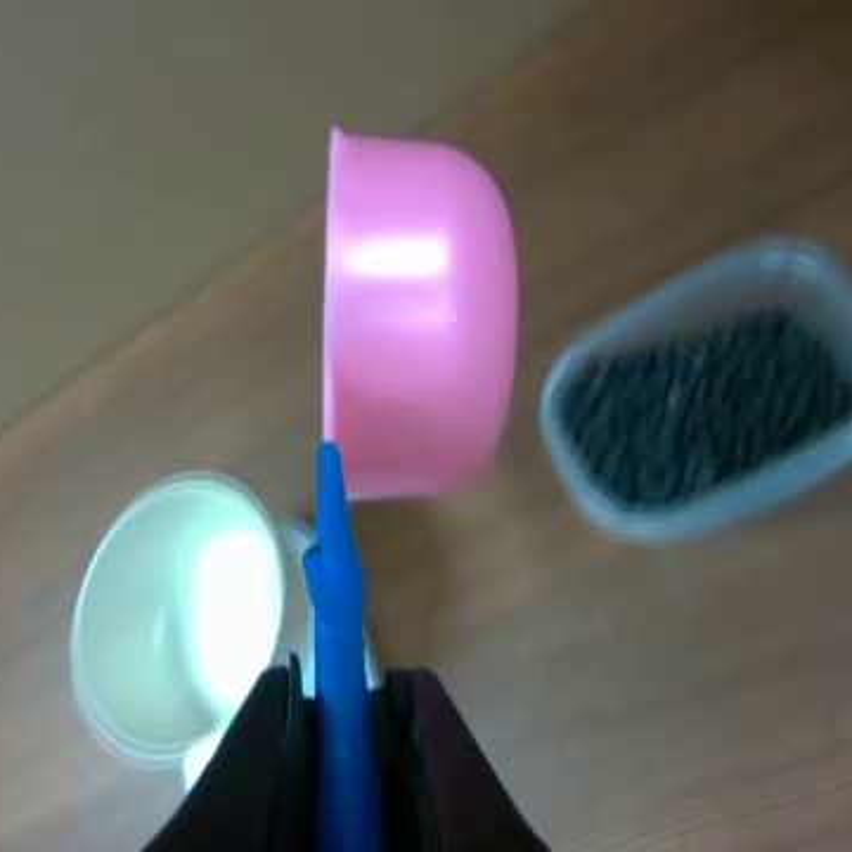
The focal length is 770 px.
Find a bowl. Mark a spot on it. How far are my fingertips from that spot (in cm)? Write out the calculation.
Where the fingertips would meet: pixel (352, 706), depth: about 9.5 cm
Bowl: pixel (779, 273), depth: about 38.6 cm
Ahead = object depth - fingertip depth = 38.6 - 9.5 = 29.1 cm
Right of the fingertips: about 21.5 cm
Down from the fingertips: about -11.1 cm
Total distance = sqrt(ahead^2 + right^2 + down^2) = sqrt(29.1^2 + 21.5^2 + (-11.1)^2) = 37.8 cm
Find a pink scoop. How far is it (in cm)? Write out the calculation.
Position in the image: (422, 282)
Edges: (324, 314), (516, 317)
Apparent size = sqrt((516 - 324)^2 + (317 - 314)^2) = 192 px
Actual size: about 3.8 cm
Depth = focal length * actual size / apparent size = 770 * 3.8 / 192 = 15.2 cm
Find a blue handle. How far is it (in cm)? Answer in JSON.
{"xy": [332, 571], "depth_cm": 8.7}
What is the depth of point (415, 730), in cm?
7.4
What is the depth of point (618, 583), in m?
0.441
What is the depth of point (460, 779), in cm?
6.5
